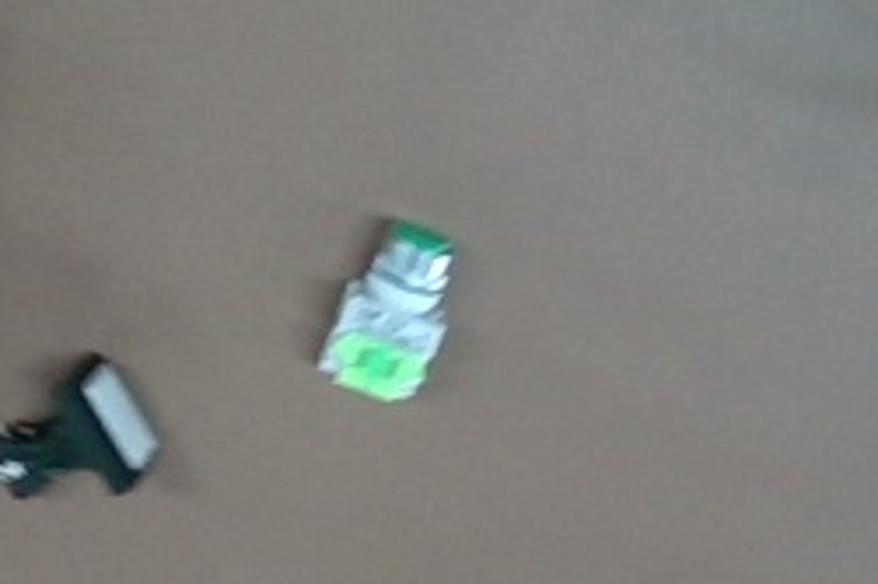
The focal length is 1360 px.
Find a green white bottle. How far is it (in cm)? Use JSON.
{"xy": [386, 316], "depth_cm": 51.5}
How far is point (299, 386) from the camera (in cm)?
55.1
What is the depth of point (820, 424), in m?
0.56
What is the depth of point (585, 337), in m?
0.54
